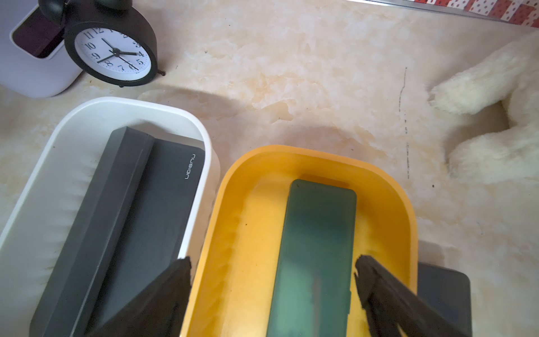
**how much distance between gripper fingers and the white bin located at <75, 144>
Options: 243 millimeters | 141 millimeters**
243 millimeters

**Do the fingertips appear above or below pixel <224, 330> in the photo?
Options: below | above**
above

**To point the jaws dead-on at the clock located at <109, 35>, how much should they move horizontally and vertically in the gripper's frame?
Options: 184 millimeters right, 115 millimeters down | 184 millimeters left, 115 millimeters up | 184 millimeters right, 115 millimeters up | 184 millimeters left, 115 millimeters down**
184 millimeters left, 115 millimeters up

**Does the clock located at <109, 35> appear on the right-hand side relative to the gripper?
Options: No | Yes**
No

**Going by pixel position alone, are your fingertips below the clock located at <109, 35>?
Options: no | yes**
yes

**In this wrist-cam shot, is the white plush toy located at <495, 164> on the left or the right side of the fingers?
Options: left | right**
right

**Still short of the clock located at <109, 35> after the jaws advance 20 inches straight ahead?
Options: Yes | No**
No

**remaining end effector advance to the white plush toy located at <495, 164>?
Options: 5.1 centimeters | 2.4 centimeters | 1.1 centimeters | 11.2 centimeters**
11.2 centimeters

